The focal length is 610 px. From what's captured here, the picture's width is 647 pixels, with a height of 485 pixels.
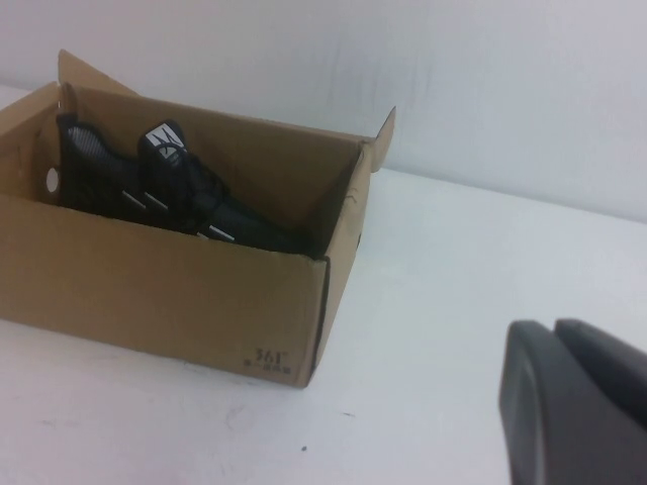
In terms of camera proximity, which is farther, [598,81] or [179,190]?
[598,81]

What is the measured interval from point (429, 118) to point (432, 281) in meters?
0.261

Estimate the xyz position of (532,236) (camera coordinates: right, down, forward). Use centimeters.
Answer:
(25.9, -1.5, 72.8)

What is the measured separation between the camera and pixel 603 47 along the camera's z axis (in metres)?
0.686

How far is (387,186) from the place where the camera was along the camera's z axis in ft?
2.604

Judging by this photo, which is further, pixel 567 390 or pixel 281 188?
pixel 281 188

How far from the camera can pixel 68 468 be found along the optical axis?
0.398 metres

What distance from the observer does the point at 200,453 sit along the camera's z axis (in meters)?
0.421

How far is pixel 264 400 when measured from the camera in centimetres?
46.7

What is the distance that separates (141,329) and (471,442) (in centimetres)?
26.7

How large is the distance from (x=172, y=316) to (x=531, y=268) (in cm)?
40.3

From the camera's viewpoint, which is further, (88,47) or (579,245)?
(88,47)

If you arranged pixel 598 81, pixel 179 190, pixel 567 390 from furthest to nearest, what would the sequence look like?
pixel 598 81 → pixel 179 190 → pixel 567 390

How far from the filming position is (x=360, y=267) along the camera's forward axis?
63.2 centimetres

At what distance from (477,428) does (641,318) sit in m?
0.259

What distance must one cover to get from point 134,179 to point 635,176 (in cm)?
59.0

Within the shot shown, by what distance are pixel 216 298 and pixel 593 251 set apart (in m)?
0.485

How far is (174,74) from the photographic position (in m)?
0.855

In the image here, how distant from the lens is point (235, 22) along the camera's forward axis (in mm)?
791

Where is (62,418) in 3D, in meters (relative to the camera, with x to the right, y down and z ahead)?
(-0.177, 0.119, 0.430)

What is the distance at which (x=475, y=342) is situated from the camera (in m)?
0.555

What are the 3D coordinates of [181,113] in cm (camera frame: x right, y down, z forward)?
(-13.3, -13.5, 60.7)

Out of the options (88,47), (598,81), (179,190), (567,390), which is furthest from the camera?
(88,47)
